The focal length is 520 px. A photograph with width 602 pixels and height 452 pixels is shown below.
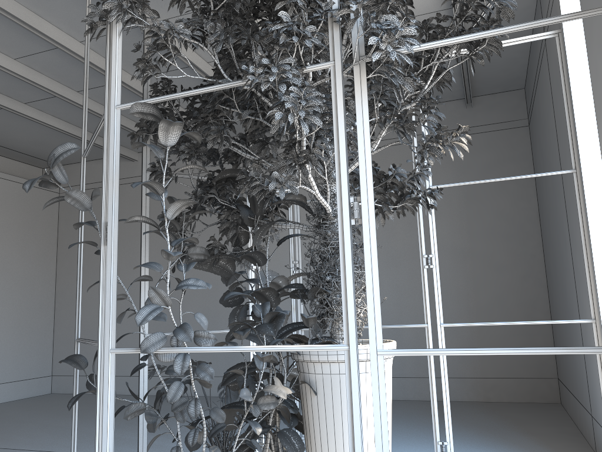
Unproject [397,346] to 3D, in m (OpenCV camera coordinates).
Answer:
(1.39, 1.74, 7.56)

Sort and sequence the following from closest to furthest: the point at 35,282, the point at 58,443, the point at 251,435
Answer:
1. the point at 251,435
2. the point at 58,443
3. the point at 35,282

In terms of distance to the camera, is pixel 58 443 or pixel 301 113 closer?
pixel 301 113

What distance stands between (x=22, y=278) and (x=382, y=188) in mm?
8085

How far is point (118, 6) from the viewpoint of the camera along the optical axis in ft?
7.92

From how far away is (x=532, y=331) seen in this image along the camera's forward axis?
6984 mm

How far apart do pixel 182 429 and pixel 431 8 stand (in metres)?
5.37

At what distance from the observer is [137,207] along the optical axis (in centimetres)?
951

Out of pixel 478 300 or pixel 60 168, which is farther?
pixel 478 300

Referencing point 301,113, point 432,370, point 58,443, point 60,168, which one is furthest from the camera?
point 58,443

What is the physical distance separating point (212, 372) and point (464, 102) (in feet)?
21.6

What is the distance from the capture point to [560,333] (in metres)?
6.09

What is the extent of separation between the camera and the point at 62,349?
964cm

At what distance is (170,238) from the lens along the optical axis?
87.2 inches

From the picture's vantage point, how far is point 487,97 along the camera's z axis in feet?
25.0

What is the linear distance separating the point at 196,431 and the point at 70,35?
483 cm

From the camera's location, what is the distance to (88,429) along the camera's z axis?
20.5ft

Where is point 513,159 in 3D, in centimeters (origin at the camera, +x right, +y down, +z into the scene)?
(301, -94, 739)

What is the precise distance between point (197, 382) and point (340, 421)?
6468 mm

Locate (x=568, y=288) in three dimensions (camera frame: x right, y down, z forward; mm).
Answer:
(2609, 610, 5079)

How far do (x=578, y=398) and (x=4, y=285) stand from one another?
8657 mm

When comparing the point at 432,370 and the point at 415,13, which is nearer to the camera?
the point at 432,370

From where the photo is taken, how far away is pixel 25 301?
9237 mm
